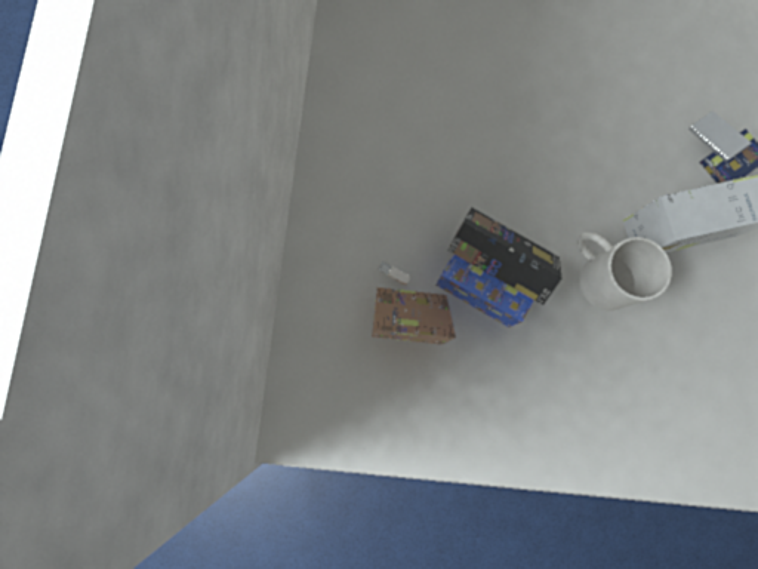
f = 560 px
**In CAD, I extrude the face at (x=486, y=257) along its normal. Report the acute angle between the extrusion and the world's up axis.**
approx. 35 deg

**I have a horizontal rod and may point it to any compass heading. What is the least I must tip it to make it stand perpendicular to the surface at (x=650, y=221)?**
approx. 0 deg

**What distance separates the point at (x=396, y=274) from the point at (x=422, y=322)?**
approx. 101 millimeters

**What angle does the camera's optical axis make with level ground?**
approx. 79 deg

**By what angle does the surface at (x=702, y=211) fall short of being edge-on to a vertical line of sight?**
approx. 90 deg

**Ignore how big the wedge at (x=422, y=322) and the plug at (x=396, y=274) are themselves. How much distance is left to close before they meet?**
approx. 7 millimeters

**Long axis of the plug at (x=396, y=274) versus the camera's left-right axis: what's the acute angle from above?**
approx. 29 deg

